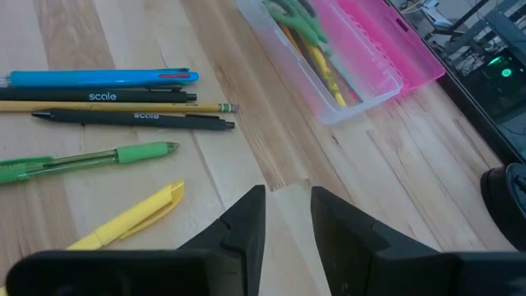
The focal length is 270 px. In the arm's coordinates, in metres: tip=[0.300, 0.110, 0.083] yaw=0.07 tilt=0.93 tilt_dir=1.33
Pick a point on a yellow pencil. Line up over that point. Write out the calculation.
Yellow pencil: pixel (116, 107)
Going straight down, the gripper lands at: (222, 240)
Offset right in the picture ≈ -0.094 m
Offset up in the picture ≈ 0.094 m
Picture right, in the arm's axes = (cos(yaw), sin(yaw)) = (cos(0.07), sin(0.07)) = (0.998, 0.070)
Picture up, in the arm's axes = (-sin(yaw), cos(yaw)) = (-0.070, 0.998)
Move = offset right × picture right + offset up × picture up = -0.094 × (0.998, 0.070) + 0.094 × (-0.070, 0.998) = (-0.100, 0.087) m
Goal = tip + move = (0.300, 0.110) + (-0.100, 0.087) = (0.200, 0.197) m
Distance to move = √((-0.100)² + 0.087²) = 0.133 m
Lined up to begin with (within 0.02 m)? 0.133 ≥ 0.02, so no
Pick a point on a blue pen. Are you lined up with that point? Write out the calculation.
Blue pen: pixel (170, 76)
Going straight down, the gripper lands at: (222, 240)
Offset right in the picture ≈ -0.060 m
Offset up in the picture ≈ 0.134 m
Picture right, in the arm's axes = (cos(yaw), sin(yaw)) = (cos(0.07), sin(0.07)) = (0.998, 0.070)
Picture up, in the arm's axes = (-sin(yaw), cos(yaw)) = (-0.070, 0.998)
Move = offset right × picture right + offset up × picture up = -0.060 × (0.998, 0.070) + 0.134 × (-0.070, 0.998) = (-0.069, 0.130) m
Goal = tip + move = (0.300, 0.110) + (-0.069, 0.130) = (0.231, 0.240) m
Distance to move = √((-0.069)² + 0.130²) = 0.147 m
Lined up (within 0.02 m)? 0.147 ≥ 0.02, so no
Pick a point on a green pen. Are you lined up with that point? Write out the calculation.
Green pen: pixel (20, 168)
Going straight down, the gripper lands at: (222, 240)
Offset right in the picture ≈ -0.131 m
Offset up in the picture ≈ 0.031 m
Picture right, in the arm's axes = (cos(yaw), sin(yaw)) = (cos(0.07), sin(0.07)) = (0.998, 0.070)
Picture up, in the arm's axes = (-sin(yaw), cos(yaw)) = (-0.070, 0.998)
Move = offset right × picture right + offset up × picture up = -0.131 × (0.998, 0.070) + 0.031 × (-0.070, 0.998) = (-0.133, 0.022) m
Goal = tip + move = (0.300, 0.110) + (-0.133, 0.022) = (0.167, 0.132) m
Distance to move = √((-0.133)² + 0.022²) = 0.135 m
Lined up (within 0.02 m)? 0.135 ≥ 0.02, so no
